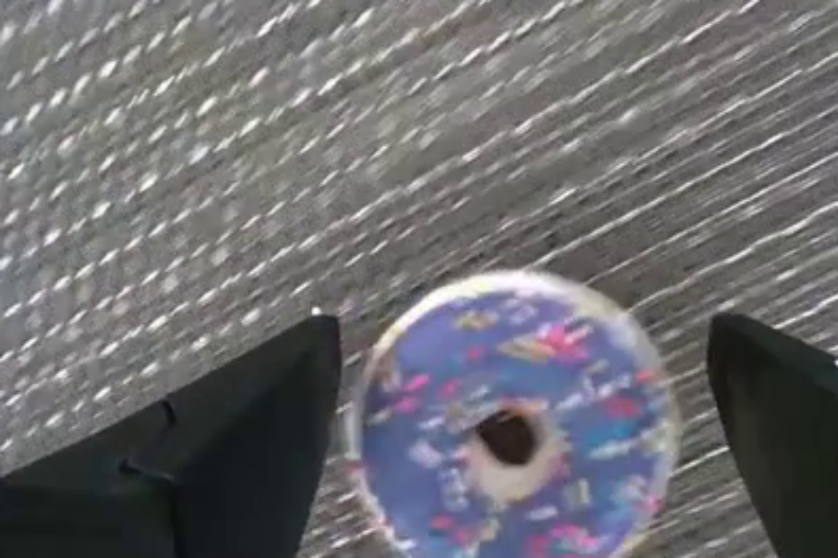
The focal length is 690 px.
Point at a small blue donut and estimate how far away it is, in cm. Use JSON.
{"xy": [512, 423], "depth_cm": 10.3}
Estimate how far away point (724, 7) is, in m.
0.116
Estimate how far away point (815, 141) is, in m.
0.116
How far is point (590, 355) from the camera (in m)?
0.102
